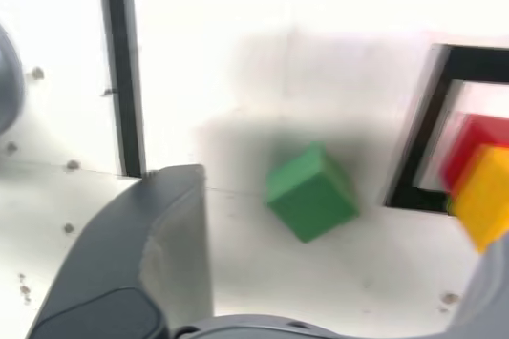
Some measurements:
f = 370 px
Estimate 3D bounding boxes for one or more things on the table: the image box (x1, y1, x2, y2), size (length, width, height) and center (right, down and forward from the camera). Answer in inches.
green cube: [266, 143, 358, 243], [1.6, 1.6, 1.6], [1.4, 0.5, 9.6] in

